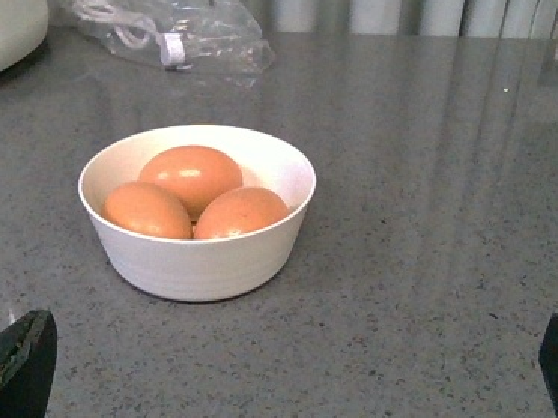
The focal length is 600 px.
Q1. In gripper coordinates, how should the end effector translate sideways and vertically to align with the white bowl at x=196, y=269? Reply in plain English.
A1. To center the white bowl at x=196, y=269 on the tool axis, the gripper moves 1.1 inches left and 3.7 inches down.

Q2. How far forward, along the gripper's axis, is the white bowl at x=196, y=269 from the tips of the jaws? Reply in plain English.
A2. The axial distance from the jaws to the white bowl at x=196, y=269 is 5.5 inches.

